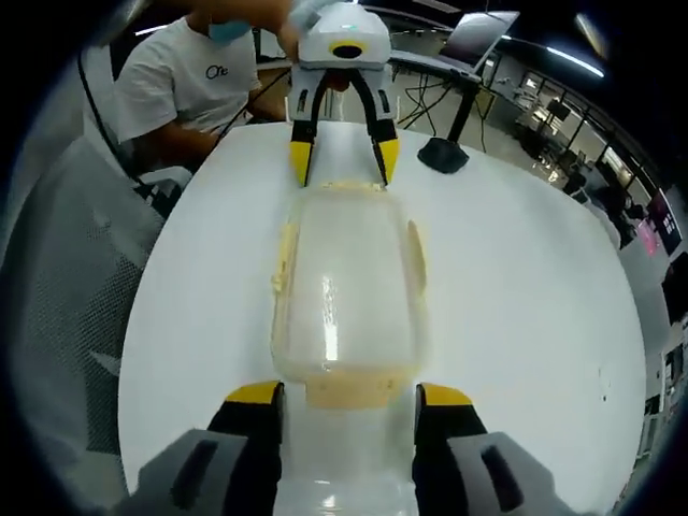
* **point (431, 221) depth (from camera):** 0.223 metres
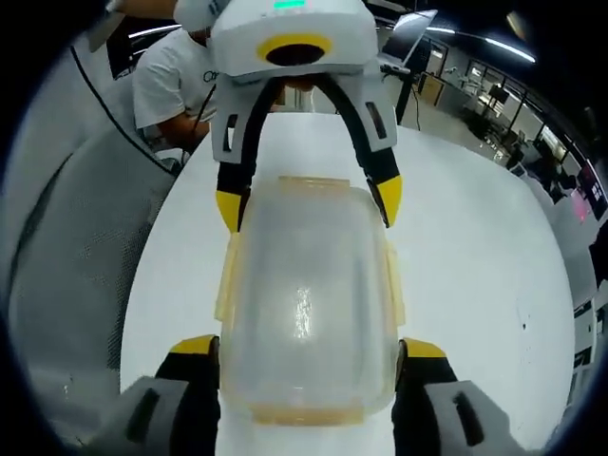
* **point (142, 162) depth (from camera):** 0.238 metres
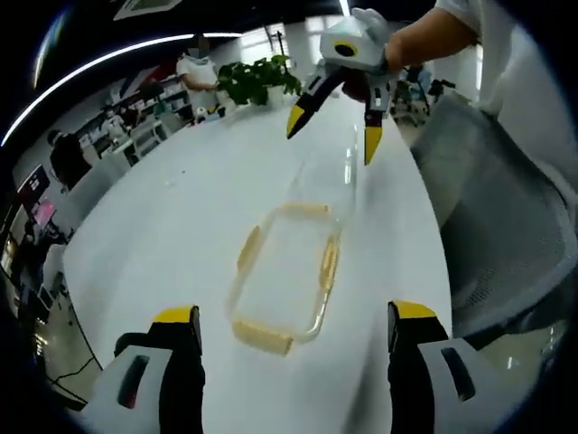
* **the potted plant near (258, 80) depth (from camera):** 0.648 metres
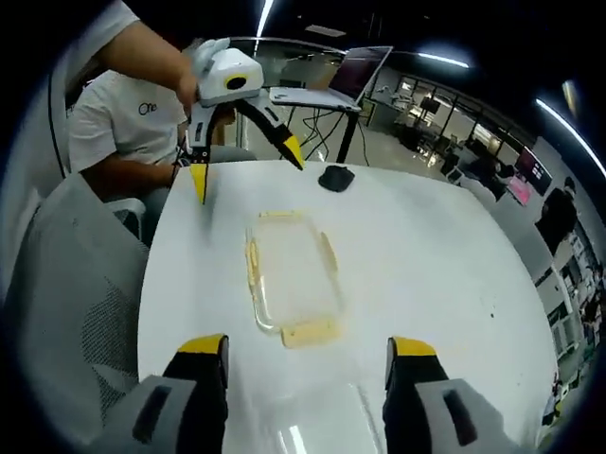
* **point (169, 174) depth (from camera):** 0.514 metres
